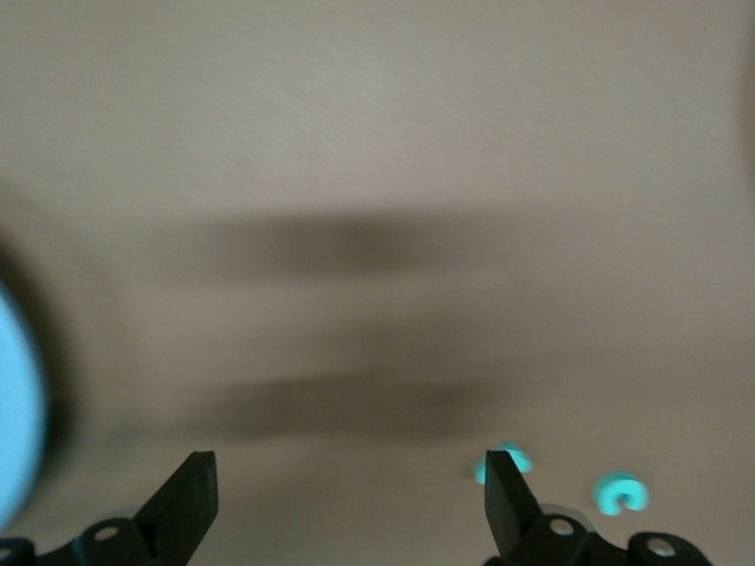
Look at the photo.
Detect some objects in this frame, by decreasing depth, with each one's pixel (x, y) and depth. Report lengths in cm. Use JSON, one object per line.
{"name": "teal curved plastic piece", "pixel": [616, 491], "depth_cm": 25.1}
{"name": "light blue round object", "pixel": [23, 397], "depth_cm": 19.7}

